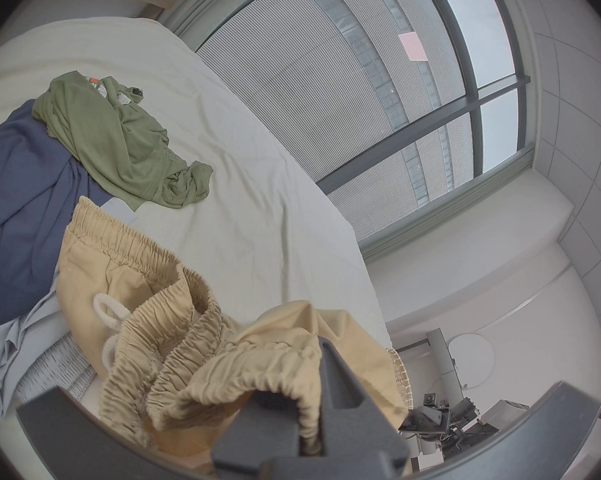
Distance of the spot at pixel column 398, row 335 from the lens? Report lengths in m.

2.09 m

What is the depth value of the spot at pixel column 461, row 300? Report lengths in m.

1.64 m

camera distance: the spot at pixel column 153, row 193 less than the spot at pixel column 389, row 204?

yes

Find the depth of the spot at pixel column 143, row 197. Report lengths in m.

0.20 m

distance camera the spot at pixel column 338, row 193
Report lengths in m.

1.60 m

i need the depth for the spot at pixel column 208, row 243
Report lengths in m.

0.27 m

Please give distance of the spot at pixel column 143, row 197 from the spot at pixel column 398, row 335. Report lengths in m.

2.79 m

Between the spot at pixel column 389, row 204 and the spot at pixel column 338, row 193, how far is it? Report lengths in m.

0.58 m

